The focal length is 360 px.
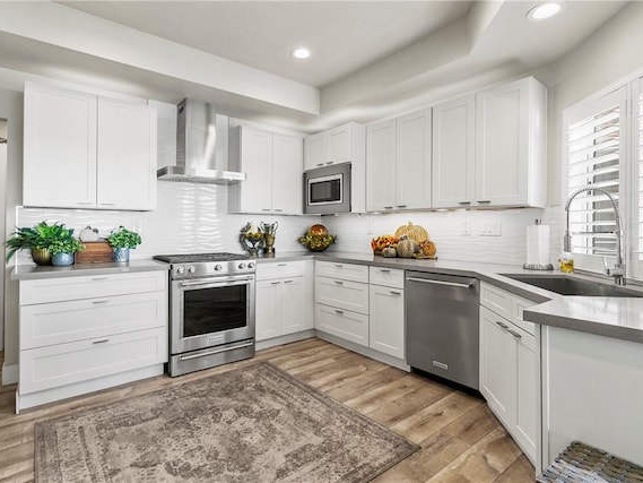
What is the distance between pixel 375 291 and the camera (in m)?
3.41

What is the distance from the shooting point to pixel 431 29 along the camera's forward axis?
2807 mm

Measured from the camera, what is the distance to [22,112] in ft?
9.45

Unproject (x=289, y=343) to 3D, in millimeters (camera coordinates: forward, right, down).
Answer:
(3949, -349, 1109)

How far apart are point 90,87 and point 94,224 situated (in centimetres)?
122

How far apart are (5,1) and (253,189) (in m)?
2.36

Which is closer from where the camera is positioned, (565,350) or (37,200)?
(565,350)

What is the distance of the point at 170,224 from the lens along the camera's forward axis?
3.67 metres

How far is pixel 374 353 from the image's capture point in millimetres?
3478

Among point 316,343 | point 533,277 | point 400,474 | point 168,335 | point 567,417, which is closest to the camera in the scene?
point 567,417

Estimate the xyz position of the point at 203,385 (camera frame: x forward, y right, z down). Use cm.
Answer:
(284, -93, 113)

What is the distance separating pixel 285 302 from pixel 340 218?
1.43m

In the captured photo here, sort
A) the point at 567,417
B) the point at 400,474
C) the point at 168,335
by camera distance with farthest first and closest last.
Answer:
the point at 168,335 → the point at 400,474 → the point at 567,417

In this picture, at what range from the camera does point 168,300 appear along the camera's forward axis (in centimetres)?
305

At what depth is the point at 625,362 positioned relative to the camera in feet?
3.68

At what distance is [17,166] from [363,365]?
11.0 feet

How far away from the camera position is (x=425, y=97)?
3487mm

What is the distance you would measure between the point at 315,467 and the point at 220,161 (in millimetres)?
3267

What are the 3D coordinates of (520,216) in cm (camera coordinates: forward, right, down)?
(309, 167, -21)

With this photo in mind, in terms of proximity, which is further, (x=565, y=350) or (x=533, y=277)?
(x=533, y=277)

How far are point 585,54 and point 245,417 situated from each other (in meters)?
3.31

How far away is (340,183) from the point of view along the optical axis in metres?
4.02
